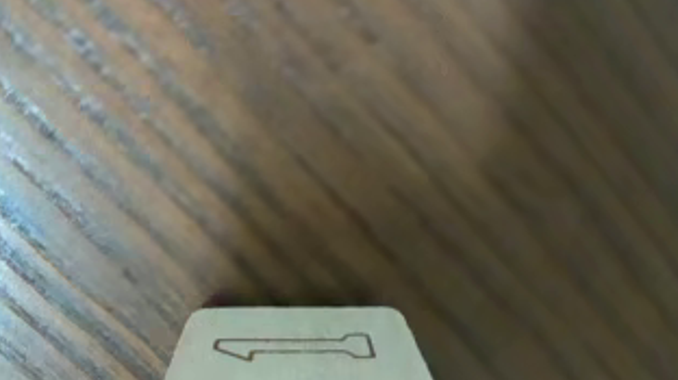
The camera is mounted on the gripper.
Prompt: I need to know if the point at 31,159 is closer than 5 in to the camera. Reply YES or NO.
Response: YES

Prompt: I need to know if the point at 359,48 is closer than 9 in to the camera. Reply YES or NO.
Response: YES

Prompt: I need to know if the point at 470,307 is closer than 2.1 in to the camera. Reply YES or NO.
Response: NO

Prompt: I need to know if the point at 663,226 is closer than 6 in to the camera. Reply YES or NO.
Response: YES

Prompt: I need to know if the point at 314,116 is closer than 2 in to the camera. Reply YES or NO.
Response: NO

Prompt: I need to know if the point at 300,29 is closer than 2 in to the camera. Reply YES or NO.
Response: NO

